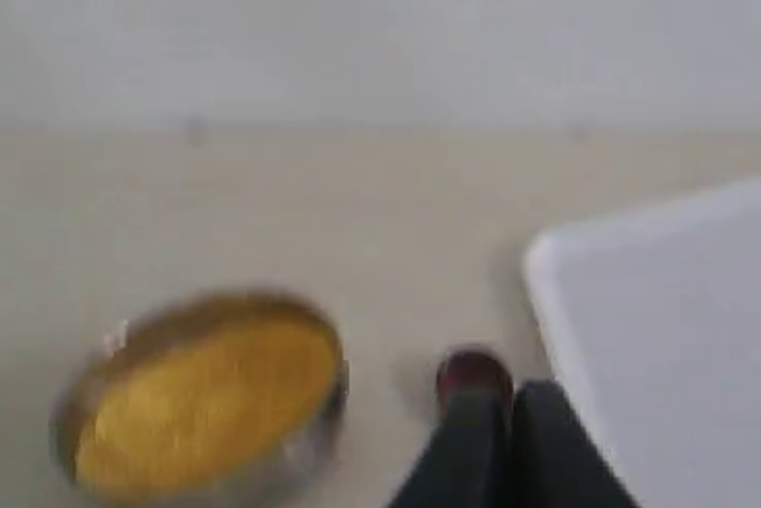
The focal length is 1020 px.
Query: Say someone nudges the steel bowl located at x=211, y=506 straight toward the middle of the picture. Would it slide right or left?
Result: right
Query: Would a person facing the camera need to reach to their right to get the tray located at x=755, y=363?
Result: no
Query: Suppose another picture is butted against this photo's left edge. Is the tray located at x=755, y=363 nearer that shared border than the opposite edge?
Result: no
